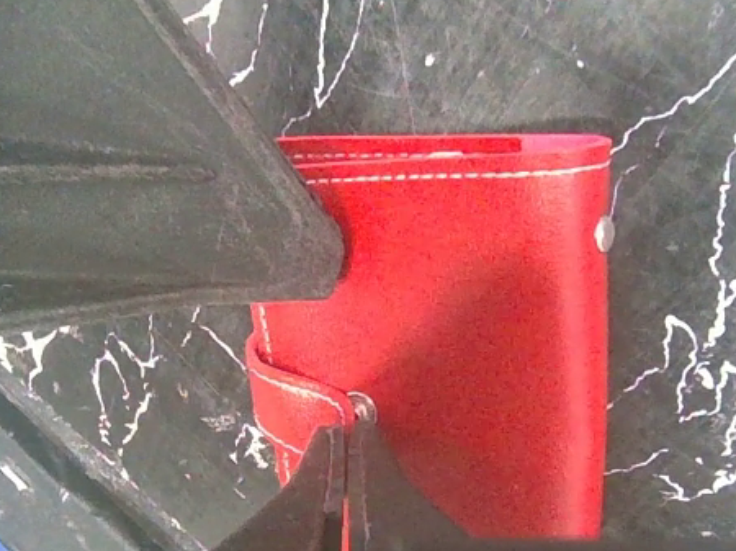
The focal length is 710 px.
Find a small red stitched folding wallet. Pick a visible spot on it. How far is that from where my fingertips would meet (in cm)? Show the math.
Where the fingertips would meet: pixel (350, 440), depth ≈ 14.9 cm
Small red stitched folding wallet: pixel (457, 329), depth ≈ 13.5 cm
Forward = object depth − fingertip depth = 13.5 − 14.9 = -1.4 cm
Right of the fingertips ≈ 2.0 cm
Down from the fingertips ≈ -2.3 cm
Straight-line distance = √(forward² + right² + down²) = √((-1.4)² + 2.0² + (-2.3)²) = 3.4 cm
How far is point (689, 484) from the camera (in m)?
0.141
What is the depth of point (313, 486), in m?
0.104
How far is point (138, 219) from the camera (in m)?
0.113
